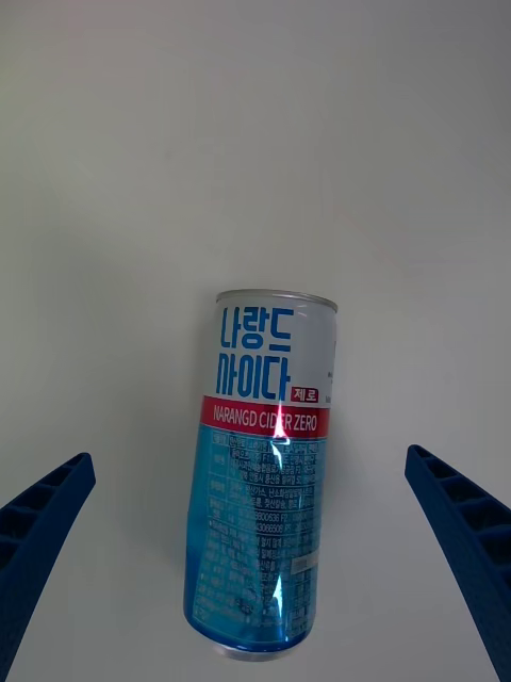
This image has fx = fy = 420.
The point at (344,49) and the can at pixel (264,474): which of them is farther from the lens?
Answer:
the point at (344,49)
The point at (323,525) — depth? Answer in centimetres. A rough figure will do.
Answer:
19 centimetres
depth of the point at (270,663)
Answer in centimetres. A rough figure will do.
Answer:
18 centimetres
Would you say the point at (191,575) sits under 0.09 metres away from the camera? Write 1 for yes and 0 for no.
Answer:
0
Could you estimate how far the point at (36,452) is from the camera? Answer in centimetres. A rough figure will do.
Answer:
19 centimetres
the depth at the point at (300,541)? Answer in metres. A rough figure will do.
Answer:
0.15 metres
